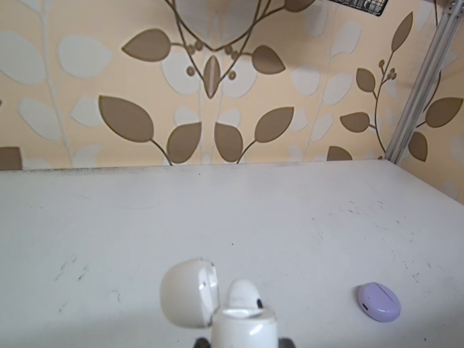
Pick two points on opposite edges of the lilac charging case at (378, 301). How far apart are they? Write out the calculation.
True size ≈ 4.6 cm
Edge pixels: (366, 314), (391, 289)
Size in pixels = √((391 − 366)² + (314 − 289)²) = 35 px
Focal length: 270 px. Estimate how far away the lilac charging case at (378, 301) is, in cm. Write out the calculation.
Depth = focal length × true size / size in pixels = 270 × 4.6 / 35 = 35.5 cm
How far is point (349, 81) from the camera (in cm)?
68.9
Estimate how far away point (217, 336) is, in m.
0.078
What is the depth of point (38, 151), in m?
0.519
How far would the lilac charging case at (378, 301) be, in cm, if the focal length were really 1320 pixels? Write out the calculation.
Depth = focal length × true size / size in pixels = 1320 × 4.6 / 35 = 173.5 cm
